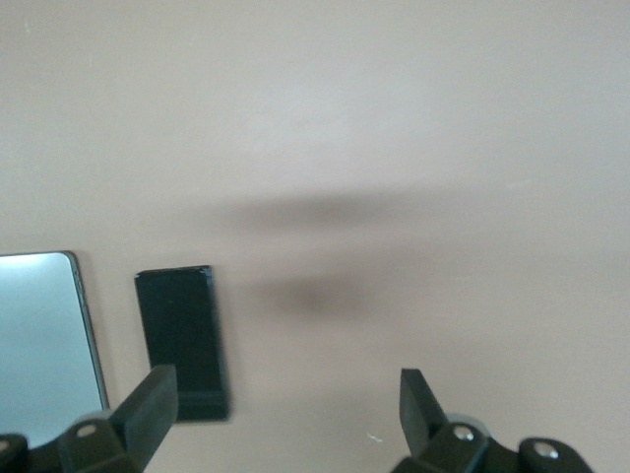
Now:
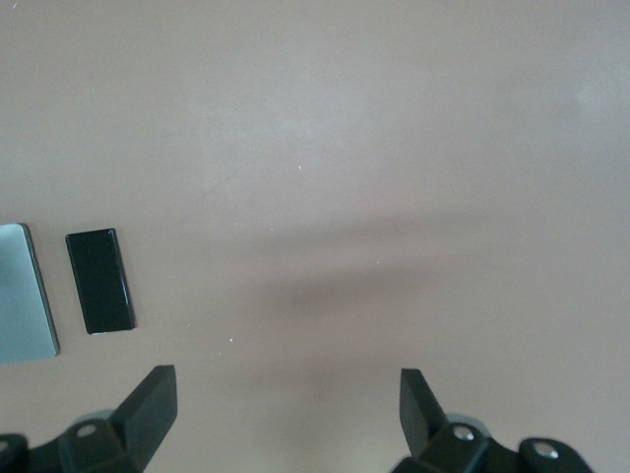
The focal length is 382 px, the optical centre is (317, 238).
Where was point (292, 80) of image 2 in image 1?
[523, 43]
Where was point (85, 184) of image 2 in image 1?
[170, 196]
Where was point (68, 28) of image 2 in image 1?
out of view
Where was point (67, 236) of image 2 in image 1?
[138, 276]
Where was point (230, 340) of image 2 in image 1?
[372, 438]
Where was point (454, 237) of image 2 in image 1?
out of view
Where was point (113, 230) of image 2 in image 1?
[209, 268]
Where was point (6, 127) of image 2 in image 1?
[53, 100]
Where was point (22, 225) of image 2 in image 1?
[68, 254]
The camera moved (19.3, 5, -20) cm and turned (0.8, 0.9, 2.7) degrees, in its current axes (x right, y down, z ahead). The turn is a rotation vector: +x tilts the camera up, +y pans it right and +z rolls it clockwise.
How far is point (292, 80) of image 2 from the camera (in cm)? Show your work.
Match in image 1: (523, 43)
Lens distortion: small
Without the rotation = (523, 43) rotated by (-0.8, -0.9, -2.7) degrees = (505, 42)
Disparity in x = 505 - 292 = 213 px
Pixels from centre = 505 - 317 = 188 px
Depth = (focal length * move right - pixels from centre * move ahead) / disparity = (382 * 19.3 - 188 * (-20)) / 213 = (7372.6 - (-3760)) / 213 = 11132.6 / 213 = 52.3 cm
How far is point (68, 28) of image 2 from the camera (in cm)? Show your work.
Match in image 1: out of view, so can't triangulate
Depth by eye ≈ 50.6 cm
